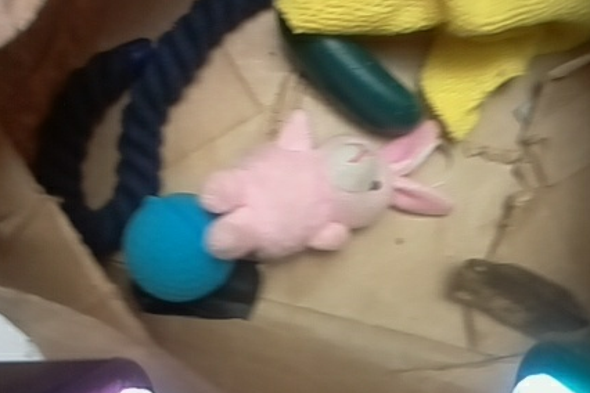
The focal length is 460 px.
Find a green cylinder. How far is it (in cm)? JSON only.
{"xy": [355, 79], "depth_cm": 17.9}
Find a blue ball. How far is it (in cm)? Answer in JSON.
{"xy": [176, 247], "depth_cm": 16.5}
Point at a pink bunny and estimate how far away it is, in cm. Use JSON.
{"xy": [315, 193], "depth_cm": 16.9}
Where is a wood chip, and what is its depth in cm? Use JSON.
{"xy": [517, 296], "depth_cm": 18.9}
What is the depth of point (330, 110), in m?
0.201
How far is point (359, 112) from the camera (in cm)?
18.7
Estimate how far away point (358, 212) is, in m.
0.176
